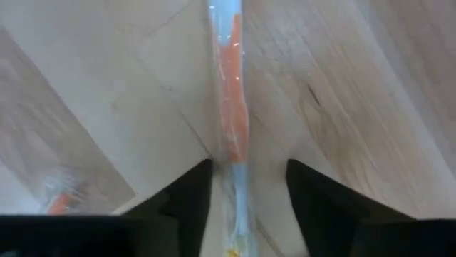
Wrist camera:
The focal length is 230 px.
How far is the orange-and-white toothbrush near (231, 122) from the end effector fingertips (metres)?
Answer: Roughly 0.039 m.
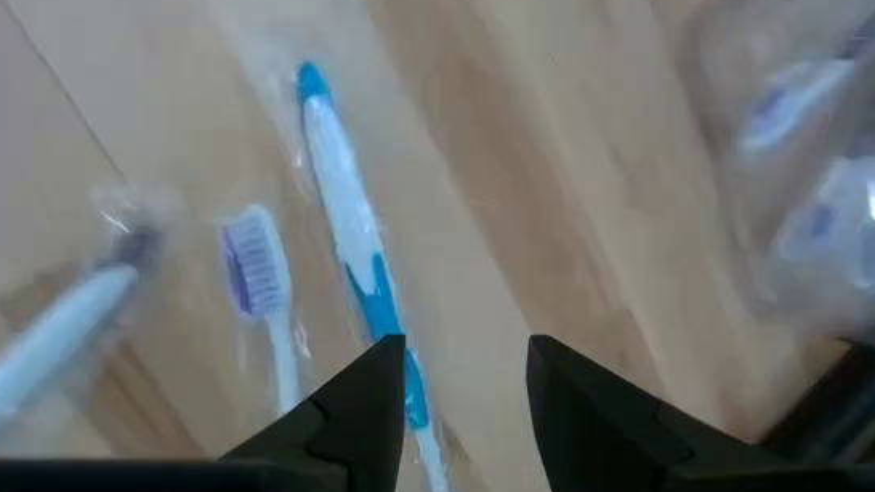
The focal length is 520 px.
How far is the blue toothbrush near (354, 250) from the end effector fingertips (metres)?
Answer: Roughly 0.063 m.
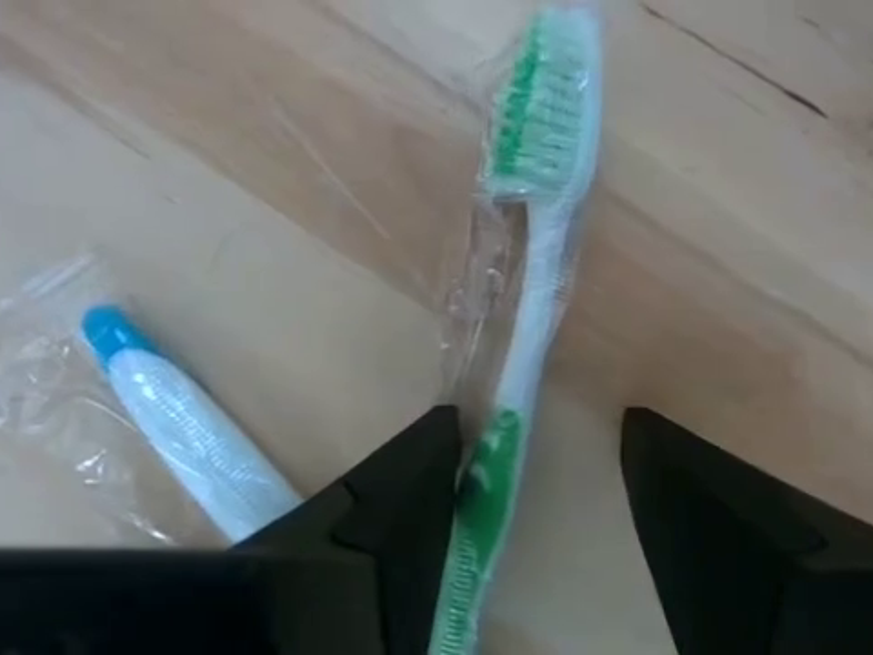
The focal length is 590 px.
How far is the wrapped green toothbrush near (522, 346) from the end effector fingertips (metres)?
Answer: Roughly 0.024 m.
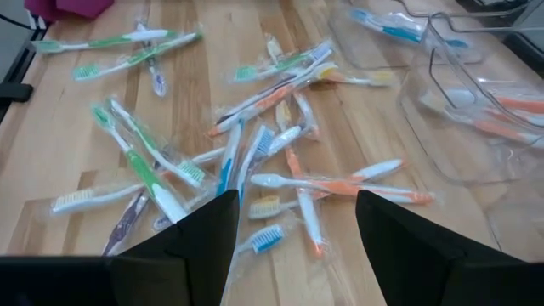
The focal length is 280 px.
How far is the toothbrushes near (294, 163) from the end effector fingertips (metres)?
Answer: Roughly 0.187 m.
